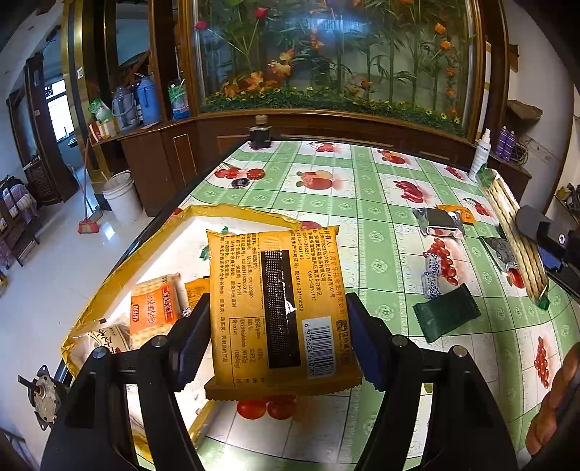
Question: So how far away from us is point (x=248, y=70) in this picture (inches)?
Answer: The camera is 41.1 in from point (x=248, y=70).

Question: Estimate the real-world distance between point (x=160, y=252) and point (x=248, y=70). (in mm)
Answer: That's roughly 1258 mm.

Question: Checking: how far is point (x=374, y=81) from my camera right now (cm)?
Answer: Around 98.0 cm.

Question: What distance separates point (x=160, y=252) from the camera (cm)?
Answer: Looks like 29.0 cm.

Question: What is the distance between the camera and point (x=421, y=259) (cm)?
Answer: Estimated at 27.3 cm.

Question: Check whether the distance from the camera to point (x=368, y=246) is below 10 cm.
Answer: nope

